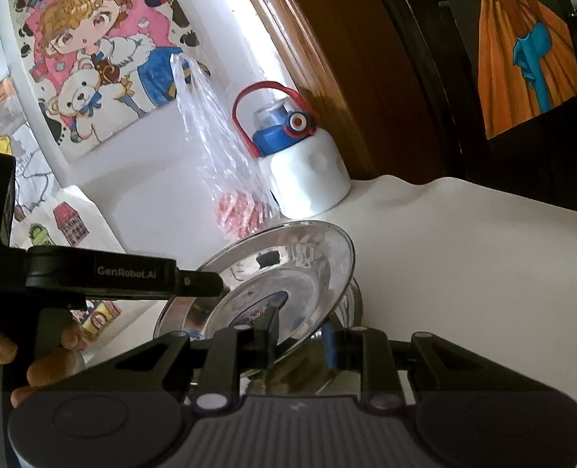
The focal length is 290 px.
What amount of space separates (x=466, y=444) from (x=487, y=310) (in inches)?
6.69

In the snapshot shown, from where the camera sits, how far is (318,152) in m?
0.37

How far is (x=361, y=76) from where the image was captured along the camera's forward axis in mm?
400

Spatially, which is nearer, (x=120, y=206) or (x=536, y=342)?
(x=536, y=342)

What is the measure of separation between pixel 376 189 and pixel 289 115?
5.93 inches

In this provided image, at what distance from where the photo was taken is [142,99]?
37.3cm

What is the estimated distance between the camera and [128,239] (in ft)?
1.30

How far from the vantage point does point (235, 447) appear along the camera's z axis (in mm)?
41

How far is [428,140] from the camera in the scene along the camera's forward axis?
0.51 m

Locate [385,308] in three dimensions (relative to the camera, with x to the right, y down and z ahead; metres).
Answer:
(0.076, 0.059, 0.220)

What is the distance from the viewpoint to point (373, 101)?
1.380 ft

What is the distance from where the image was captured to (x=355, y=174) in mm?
467

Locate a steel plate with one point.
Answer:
(288,278)

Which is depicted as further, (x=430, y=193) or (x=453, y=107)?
(x=453, y=107)

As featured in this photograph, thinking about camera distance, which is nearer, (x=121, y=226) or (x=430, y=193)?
(x=430, y=193)

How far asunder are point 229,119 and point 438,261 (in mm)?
287

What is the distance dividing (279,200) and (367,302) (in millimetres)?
217

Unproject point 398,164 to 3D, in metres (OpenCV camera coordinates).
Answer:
(0.189, -0.121, 0.474)
